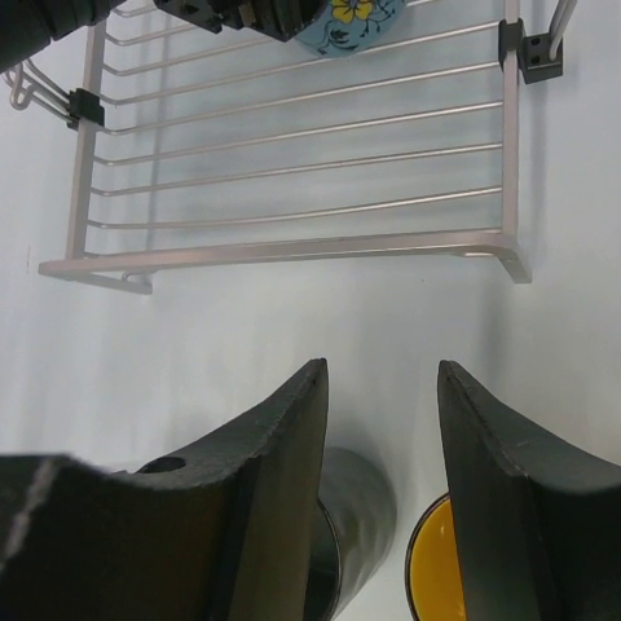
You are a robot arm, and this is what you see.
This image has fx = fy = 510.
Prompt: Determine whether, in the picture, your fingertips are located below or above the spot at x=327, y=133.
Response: below

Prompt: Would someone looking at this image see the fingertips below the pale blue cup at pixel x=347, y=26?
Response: yes

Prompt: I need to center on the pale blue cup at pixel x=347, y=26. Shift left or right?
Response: left

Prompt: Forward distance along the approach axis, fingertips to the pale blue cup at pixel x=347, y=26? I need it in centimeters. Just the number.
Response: 21.9

